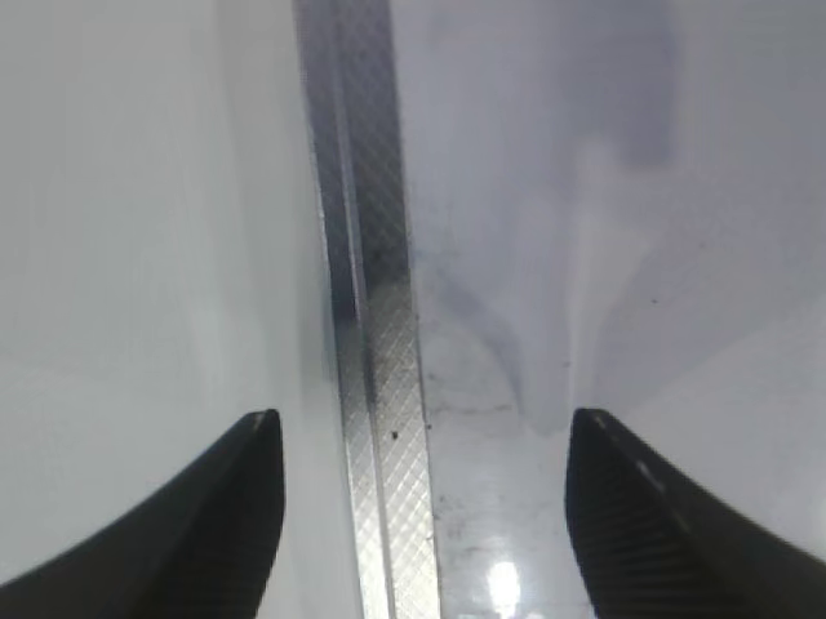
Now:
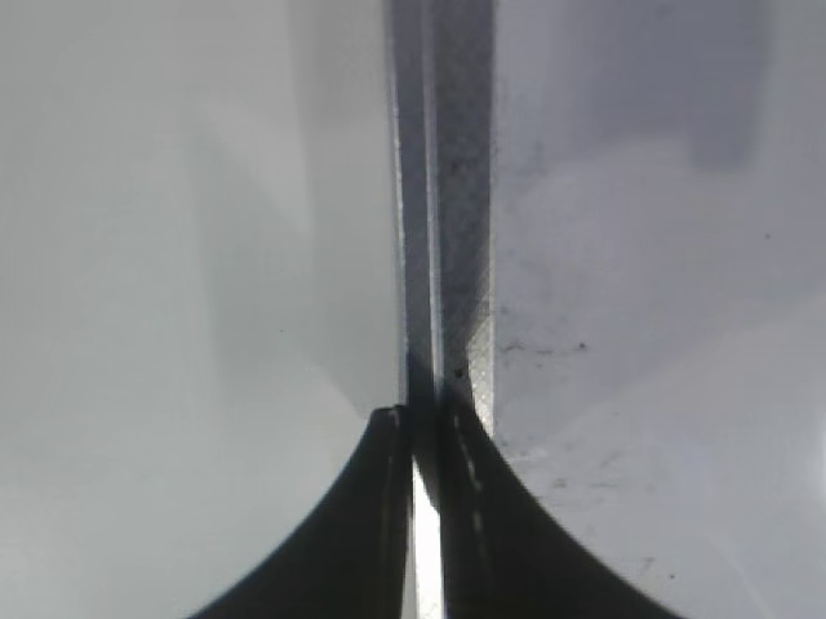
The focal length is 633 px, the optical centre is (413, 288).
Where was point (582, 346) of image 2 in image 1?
[503, 406]
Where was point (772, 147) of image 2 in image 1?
[646, 234]
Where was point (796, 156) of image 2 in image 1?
[668, 241]
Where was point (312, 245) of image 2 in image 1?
[264, 324]
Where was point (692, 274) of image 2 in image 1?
[591, 341]
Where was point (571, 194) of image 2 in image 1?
[481, 276]
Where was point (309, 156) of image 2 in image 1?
[259, 250]
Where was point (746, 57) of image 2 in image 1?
[616, 163]
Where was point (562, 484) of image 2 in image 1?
[494, 534]
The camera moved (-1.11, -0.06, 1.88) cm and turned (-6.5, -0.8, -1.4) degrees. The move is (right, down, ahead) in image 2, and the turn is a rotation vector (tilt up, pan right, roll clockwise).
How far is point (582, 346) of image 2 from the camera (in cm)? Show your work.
Same point in image 1: (503, 406)
Lens distortion: small
With the camera's turn undone = (503, 406) rotated by (6.5, 0.8, 1.4) degrees = (509, 335)
Parallax in x = 509 - 582 = -73 px
Pixels from centre = 509 - 413 = 96 px
Depth = (focal length * move right - pixels from centre * move ahead) / parallax = (633 * (-1.11) - 96 * 1.88) / (-73) = (-702.63 - 180.48) / (-73) = -883.11 / (-73) = 12.1 cm
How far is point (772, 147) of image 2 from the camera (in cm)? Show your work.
Same point in image 1: (646, 234)
Lens distortion: small
With the camera's turn undone = (646, 234) rotated by (6.5, 0.8, 1.4) degrees = (662, 166)
Parallax in x = 662 - 772 = -110 px
Pixels from centre = 662 - 413 = 249 px
Depth = (focal length * move right - pixels from centre * move ahead) / parallax = (633 * (-1.11) - 249 * 1.88) / (-110) = (-702.63 - 468.12) / (-110) = -1170.75 / (-110) = 10.6 cm
